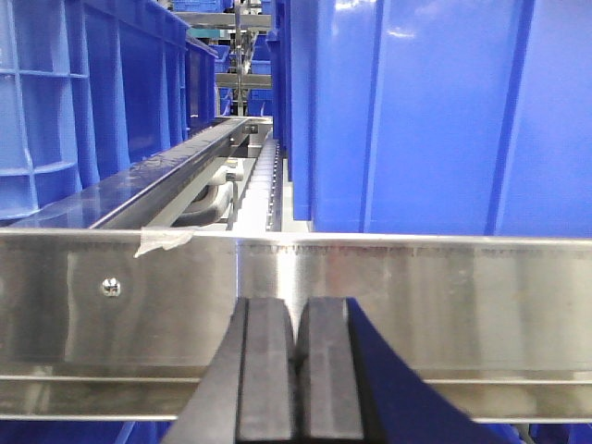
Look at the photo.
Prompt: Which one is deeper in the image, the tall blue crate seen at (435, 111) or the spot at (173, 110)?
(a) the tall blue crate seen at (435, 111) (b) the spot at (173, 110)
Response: b

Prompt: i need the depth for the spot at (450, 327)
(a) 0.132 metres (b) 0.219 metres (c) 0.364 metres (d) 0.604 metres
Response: b

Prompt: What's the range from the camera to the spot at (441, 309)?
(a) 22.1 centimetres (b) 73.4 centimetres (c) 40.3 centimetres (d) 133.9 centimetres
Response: a

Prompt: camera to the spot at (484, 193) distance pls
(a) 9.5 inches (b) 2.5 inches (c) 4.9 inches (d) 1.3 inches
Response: a

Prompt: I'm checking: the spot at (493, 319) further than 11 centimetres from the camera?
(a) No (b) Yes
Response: b

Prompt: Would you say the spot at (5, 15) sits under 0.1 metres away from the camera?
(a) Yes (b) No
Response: b

